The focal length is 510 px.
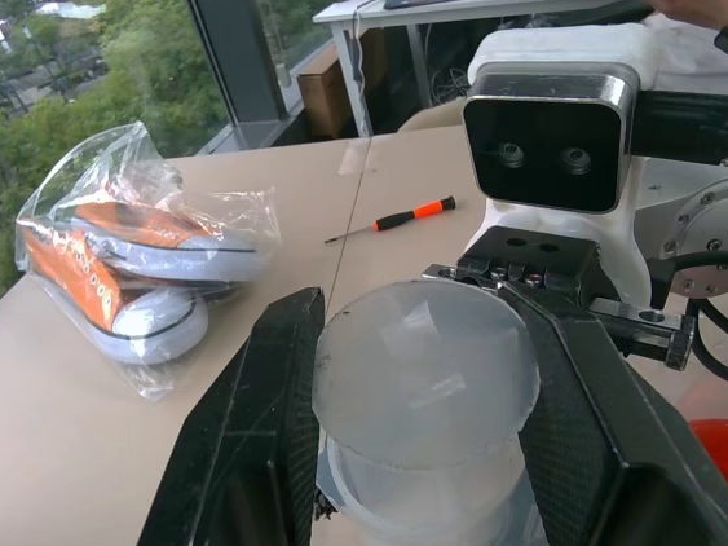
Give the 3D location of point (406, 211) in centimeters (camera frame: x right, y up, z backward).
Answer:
(4.5, 6.4, -53.2)

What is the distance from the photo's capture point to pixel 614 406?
0.062 metres

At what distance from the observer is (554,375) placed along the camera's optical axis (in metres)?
0.075

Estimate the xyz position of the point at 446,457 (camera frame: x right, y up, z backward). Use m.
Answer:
(0.014, -0.030, -0.084)

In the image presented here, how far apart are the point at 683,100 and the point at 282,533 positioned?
0.406 feet

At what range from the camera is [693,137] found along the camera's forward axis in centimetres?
11.8

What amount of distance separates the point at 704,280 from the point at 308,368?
197 mm

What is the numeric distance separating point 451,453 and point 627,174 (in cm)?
9.8

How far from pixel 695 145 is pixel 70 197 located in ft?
1.619

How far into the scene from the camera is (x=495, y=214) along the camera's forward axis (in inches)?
6.83

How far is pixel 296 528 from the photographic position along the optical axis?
68mm

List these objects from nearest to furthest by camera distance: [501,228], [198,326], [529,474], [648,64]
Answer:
[529,474] < [648,64] < [501,228] < [198,326]

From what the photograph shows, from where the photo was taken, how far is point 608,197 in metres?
0.133

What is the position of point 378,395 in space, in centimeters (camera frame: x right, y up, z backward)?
(0.3, -2.1, -9.0)

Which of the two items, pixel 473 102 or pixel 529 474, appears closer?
pixel 529 474

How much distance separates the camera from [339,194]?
59.6 centimetres

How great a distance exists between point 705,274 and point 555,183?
0.377 ft

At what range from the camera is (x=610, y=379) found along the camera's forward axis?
0.217 feet

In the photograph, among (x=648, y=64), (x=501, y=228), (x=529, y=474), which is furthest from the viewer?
(x=501, y=228)

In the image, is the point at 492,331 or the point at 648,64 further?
the point at 648,64

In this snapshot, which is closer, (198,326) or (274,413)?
(274,413)

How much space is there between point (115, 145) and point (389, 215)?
0.287m

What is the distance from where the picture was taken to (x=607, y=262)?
0.157 metres
